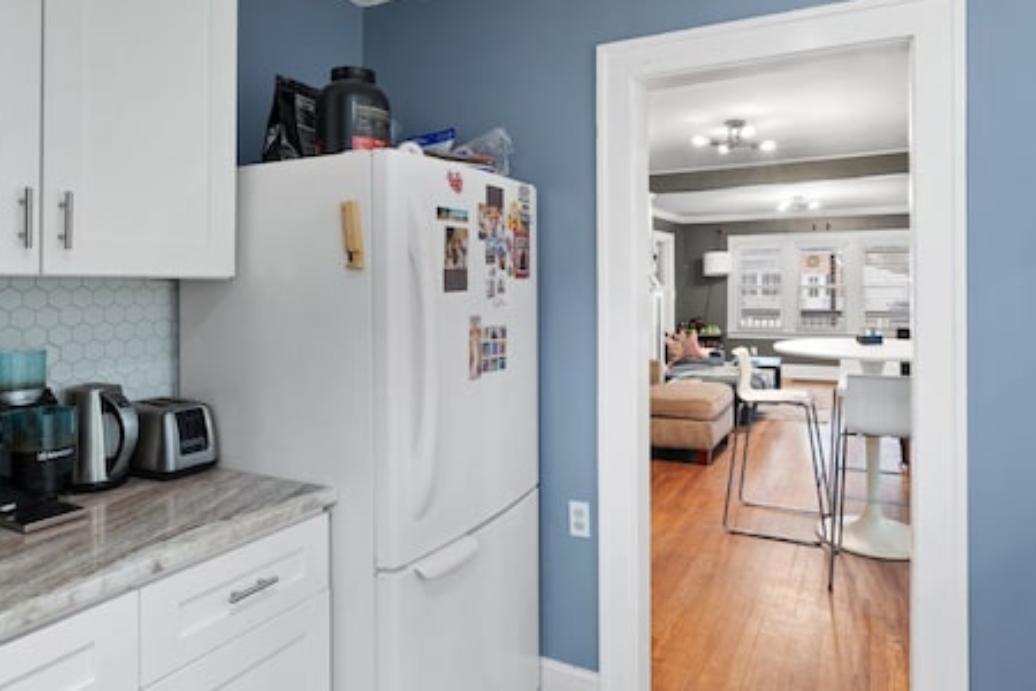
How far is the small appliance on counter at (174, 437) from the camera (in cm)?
169.8
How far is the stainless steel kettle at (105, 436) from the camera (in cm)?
158.8
